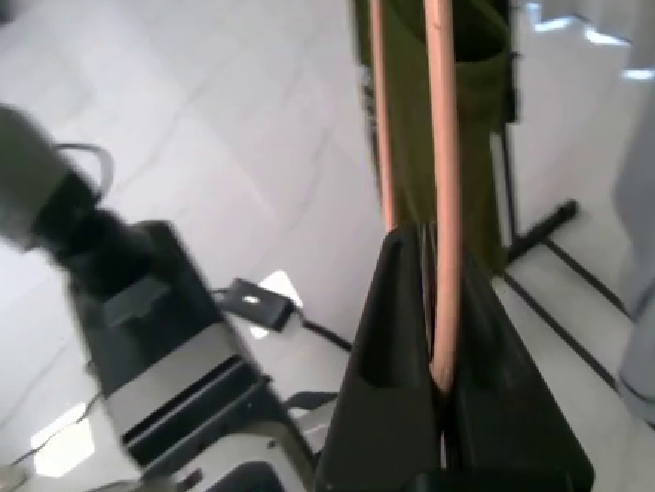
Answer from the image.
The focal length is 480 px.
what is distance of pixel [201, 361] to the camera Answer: 0.51 m
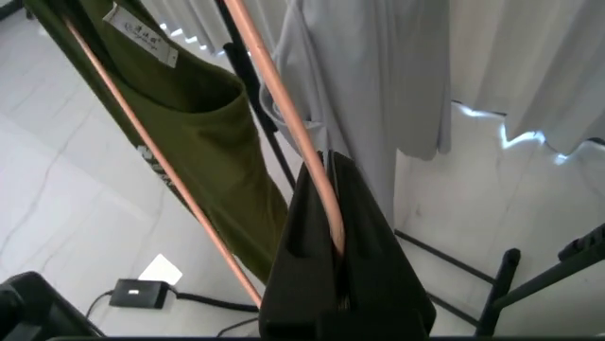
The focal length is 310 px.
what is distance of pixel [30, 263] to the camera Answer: 1.37 m
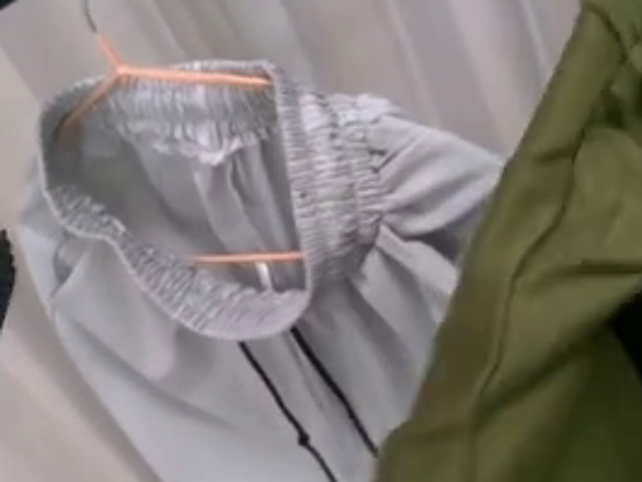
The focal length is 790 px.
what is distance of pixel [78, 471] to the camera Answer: 1.27 m
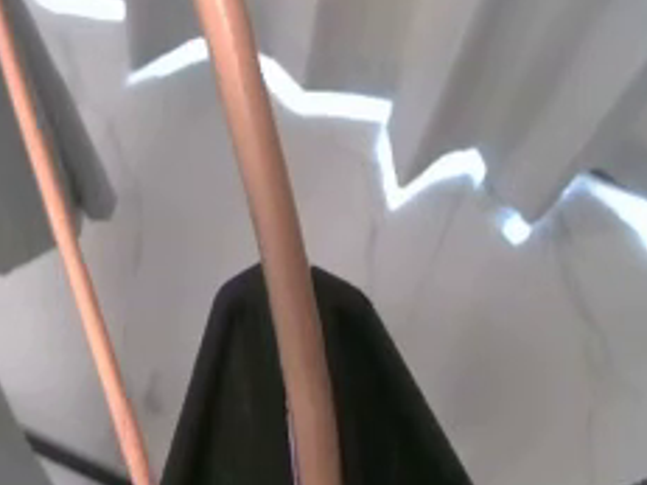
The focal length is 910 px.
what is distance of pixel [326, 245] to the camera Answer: 1.27 m
